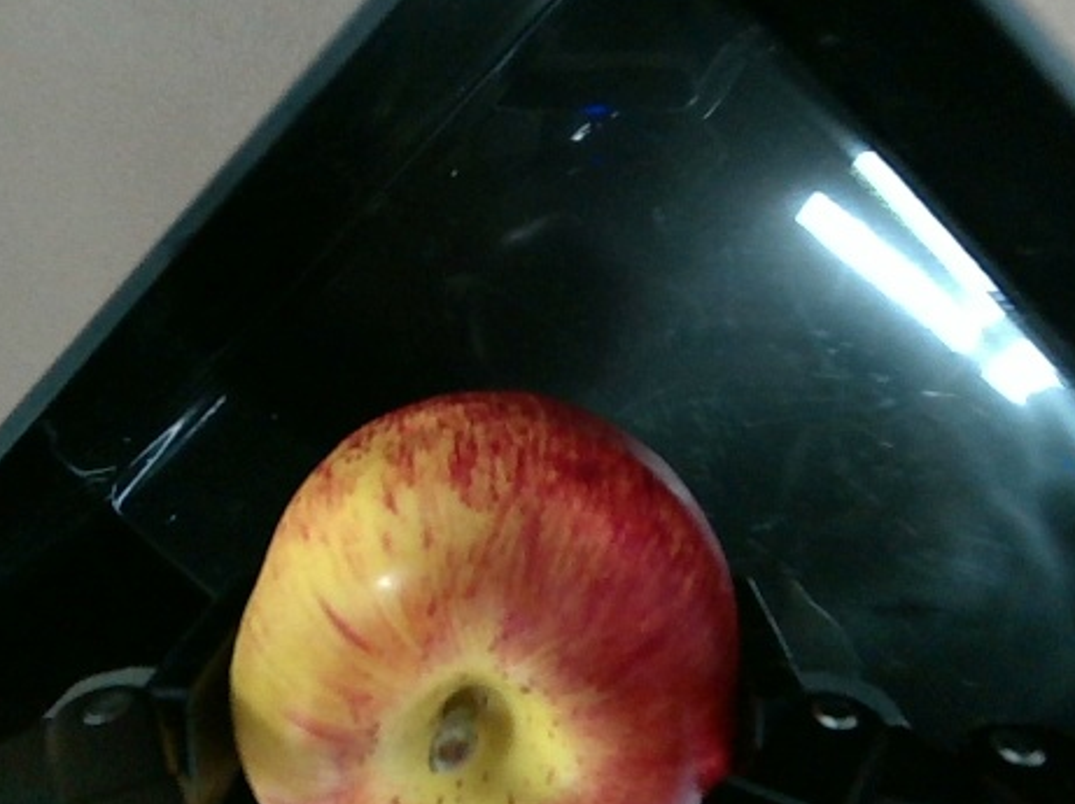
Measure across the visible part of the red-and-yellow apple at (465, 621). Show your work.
Actual size ≈ 6.6 cm
Edge pixels: (243, 621), (735, 621)
Size in pixels = 735 − 243 = 492 px
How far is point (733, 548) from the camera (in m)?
0.249
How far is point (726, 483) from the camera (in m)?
0.244
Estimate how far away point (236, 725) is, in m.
0.119
